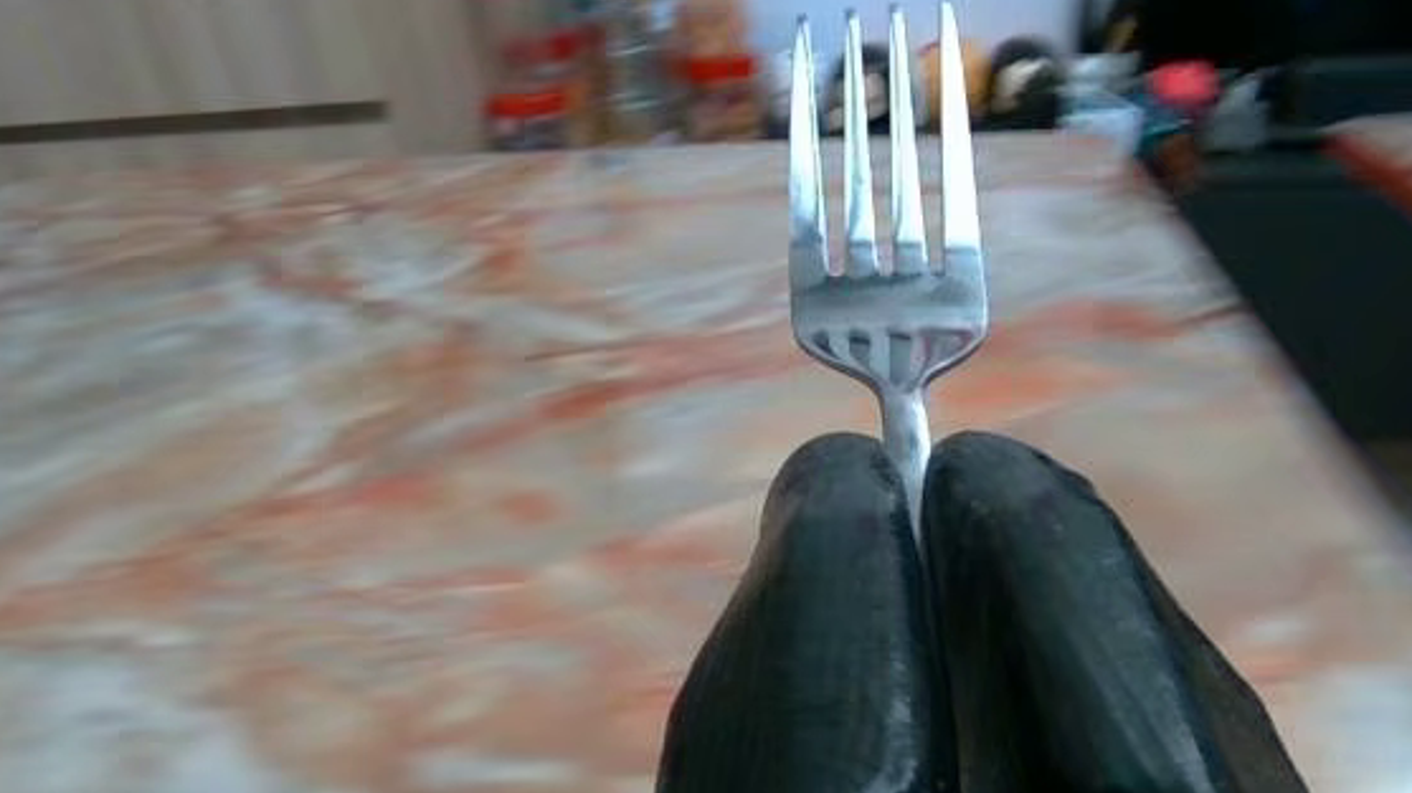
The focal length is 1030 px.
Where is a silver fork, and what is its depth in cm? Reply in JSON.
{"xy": [888, 330], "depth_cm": 12.0}
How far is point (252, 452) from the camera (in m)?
0.386
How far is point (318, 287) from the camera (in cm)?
55.1
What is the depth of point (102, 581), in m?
0.316
